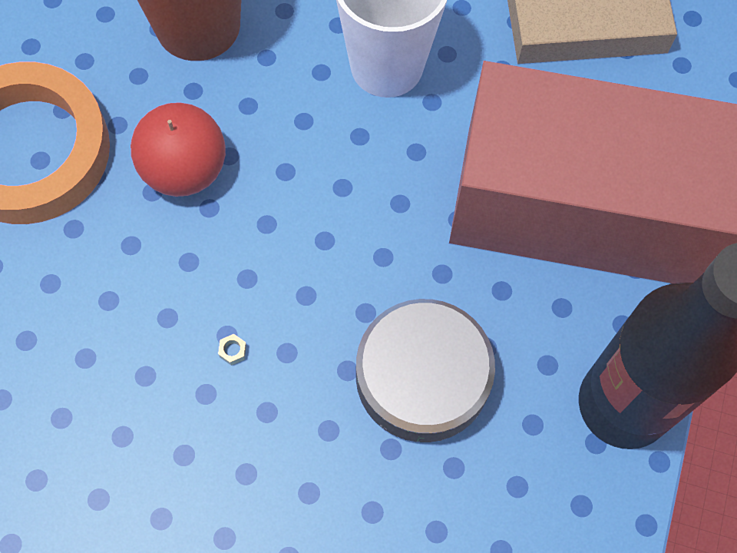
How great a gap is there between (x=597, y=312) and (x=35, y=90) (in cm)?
40.6

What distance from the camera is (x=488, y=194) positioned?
663 millimetres

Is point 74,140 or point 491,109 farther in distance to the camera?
point 74,140

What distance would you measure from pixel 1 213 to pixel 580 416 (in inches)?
15.55

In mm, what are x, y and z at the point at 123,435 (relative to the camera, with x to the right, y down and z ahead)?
(-152, 99, 695)

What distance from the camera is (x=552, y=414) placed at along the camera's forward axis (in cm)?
70.4

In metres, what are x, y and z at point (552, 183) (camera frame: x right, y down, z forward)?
(0.108, -0.055, 0.659)

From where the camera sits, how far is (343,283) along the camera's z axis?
0.733m

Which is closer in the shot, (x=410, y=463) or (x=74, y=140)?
(x=410, y=463)

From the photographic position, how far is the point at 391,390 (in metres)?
0.672

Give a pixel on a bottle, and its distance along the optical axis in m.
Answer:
(665, 358), 0.557 m

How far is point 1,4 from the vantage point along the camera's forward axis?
2.635ft

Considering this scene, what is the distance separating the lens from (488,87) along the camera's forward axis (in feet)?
2.235

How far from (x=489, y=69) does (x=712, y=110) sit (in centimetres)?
13.7

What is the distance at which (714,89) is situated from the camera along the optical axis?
0.788 m

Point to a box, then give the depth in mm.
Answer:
[597, 174], 662 mm

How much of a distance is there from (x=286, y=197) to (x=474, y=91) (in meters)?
0.153

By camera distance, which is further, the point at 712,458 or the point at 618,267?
the point at 712,458

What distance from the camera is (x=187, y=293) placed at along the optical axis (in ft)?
2.390
